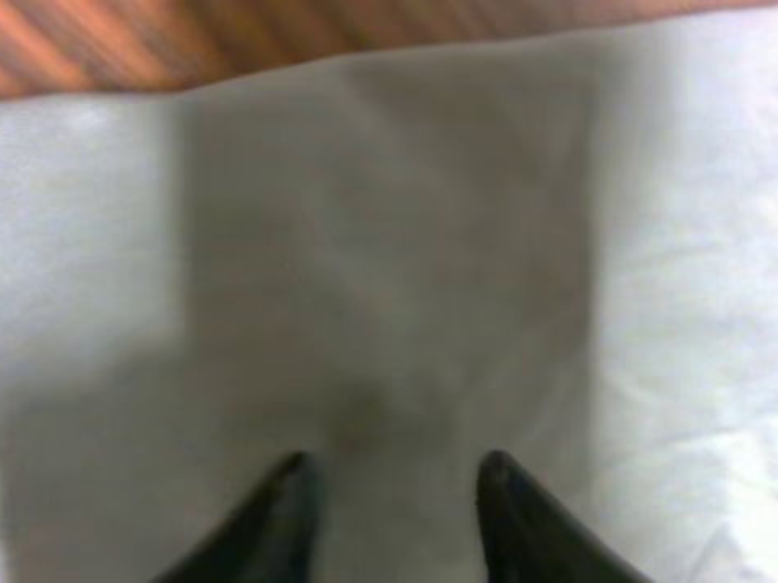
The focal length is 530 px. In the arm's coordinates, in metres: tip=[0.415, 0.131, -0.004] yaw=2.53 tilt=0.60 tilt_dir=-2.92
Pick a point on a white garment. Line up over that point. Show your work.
White garment: pixel (538, 248)
Going straight down, the gripper lands at: (371, 461)
Gap right in the image ~ 0.041 m
Gap up in the image ~ 0.043 m
Image right, in the arm's axes = (cos(yaw), sin(yaw)) = (cos(2.53), sin(2.53)) = (-0.819, 0.574)
Image up, in the arm's axes = (-sin(yaw), cos(yaw)) = (-0.574, -0.819)
Move = gap right * image right + gap up * image up = 0.041 * (-0.819, 0.574) + 0.043 * (-0.574, -0.819) = (-0.058, -0.012) m
Target = tip + move = (0.415, 0.131) + (-0.058, -0.012) = (0.357, 0.119) m
Length of the move = sqrt((-0.058)**2 + (-0.012)**2) = 0.059 m
Lined up before moving (within 0.02 m)? 0.059 >= 0.02, so no
